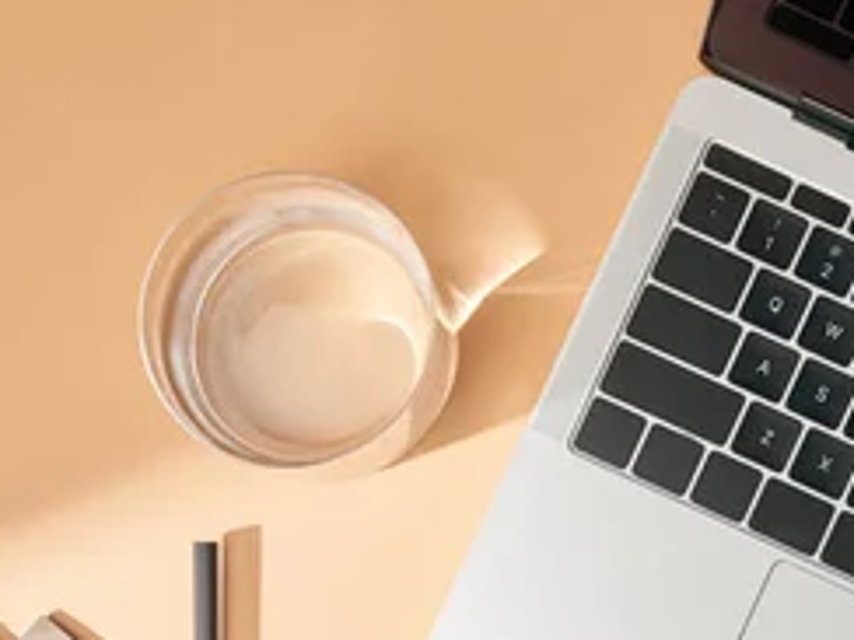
**does the camera sit more than 300 millimeters from the clear drinking glass @ (295, 326)
Write 1 for yes and 0 for no.**
1

**What distance is the spot at pixel (736, 407) from the camera at? Roughly is fine.**
Approximately 735 millimeters

**Tell me the distance from the viewpoint to the spot at pixel (323, 466). Roughly is fine.**
Approximately 742 millimeters

**How far from the camera would you say the spot at pixel (778, 333) is? Roughly is fine.**
Approximately 735 millimeters

**What's the distance to the spot at pixel (558, 620) from the camera position? Roughly is fine.**
Approximately 742 millimeters

**In the actual world, the clear drinking glass @ (295, 326) is how far from the spot at pixel (778, 333)? Roughly is fine.**
Approximately 149 millimeters

**distance the spot at pixel (323, 466) and the spot at pixel (558, 620)
Roughly is fine.**
Approximately 82 millimeters

